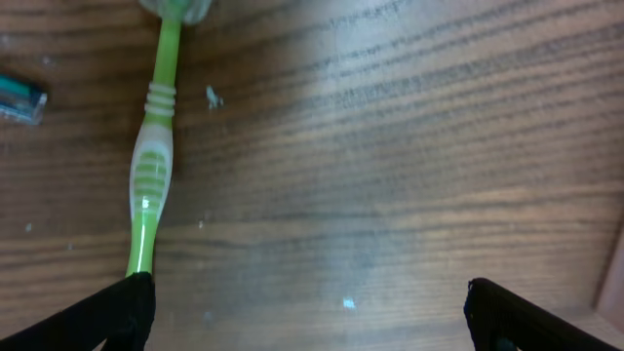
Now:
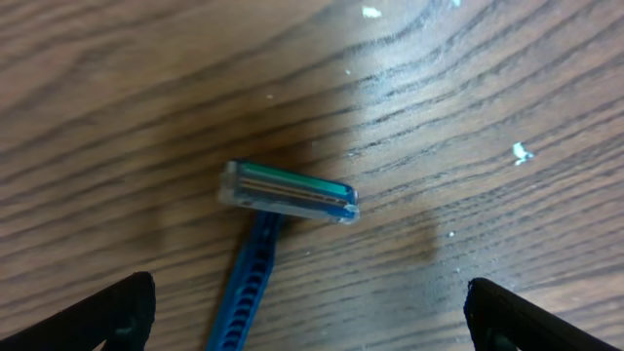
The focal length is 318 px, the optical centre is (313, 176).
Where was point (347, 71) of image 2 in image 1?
out of view
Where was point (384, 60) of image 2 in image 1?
out of view
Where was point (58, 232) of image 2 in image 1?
out of view
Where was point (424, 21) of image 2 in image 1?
out of view
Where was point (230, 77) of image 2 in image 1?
out of view
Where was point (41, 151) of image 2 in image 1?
out of view
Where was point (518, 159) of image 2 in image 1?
[214, 104]
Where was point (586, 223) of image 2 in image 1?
[273, 174]
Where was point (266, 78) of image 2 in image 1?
out of view
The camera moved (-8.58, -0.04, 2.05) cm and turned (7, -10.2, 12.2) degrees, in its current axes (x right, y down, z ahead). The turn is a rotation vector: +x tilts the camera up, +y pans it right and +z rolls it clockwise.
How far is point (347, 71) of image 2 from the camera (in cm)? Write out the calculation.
Same point in image 1: out of view, so can't triangulate
Depth by eye: about 9.7 cm
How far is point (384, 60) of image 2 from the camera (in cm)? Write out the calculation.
Same point in image 1: out of view, so can't triangulate
Depth by eye: about 9.6 cm
